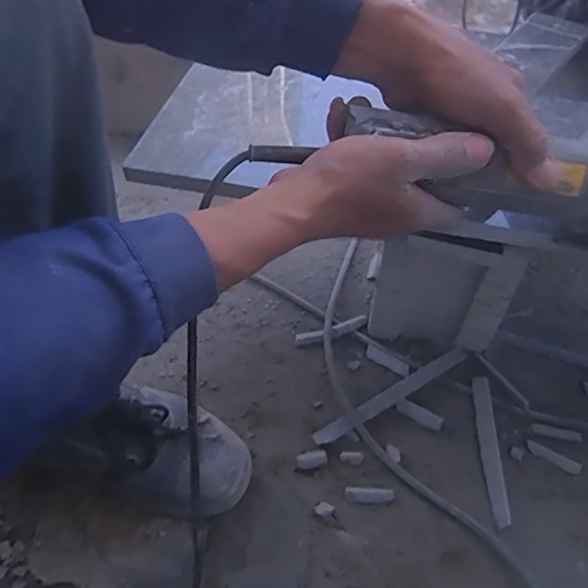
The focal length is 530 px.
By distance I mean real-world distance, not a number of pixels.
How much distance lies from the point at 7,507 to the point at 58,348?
1.277ft

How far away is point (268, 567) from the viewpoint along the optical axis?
20.13 inches

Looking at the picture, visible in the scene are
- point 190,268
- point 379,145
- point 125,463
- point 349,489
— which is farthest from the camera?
point 349,489

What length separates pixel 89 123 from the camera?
325mm

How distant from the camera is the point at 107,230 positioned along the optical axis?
0.291m

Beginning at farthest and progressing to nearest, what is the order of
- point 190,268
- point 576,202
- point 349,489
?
point 349,489 > point 576,202 > point 190,268

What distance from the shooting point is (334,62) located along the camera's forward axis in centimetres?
35.3

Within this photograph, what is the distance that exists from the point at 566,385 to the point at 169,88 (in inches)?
30.24

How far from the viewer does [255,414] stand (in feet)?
2.006

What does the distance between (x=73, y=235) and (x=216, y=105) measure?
0.308 metres

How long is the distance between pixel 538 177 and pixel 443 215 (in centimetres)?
6.6

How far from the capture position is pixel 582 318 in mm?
700

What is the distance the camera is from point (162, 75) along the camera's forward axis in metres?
0.908

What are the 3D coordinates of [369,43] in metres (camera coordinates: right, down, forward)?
(0.049, -0.164, 0.345)

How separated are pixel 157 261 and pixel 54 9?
0.453 ft

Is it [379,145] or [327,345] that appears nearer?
[379,145]

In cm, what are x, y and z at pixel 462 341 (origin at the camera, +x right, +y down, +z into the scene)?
(19.8, 5.6, 61.9)

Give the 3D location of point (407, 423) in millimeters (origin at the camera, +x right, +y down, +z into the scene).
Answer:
(127, 145, 591)

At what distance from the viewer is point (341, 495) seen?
548 millimetres

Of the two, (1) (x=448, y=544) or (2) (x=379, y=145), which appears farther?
(1) (x=448, y=544)

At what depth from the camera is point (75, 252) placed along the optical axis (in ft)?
0.904

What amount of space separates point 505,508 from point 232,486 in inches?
10.89

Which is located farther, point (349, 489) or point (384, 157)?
point (349, 489)
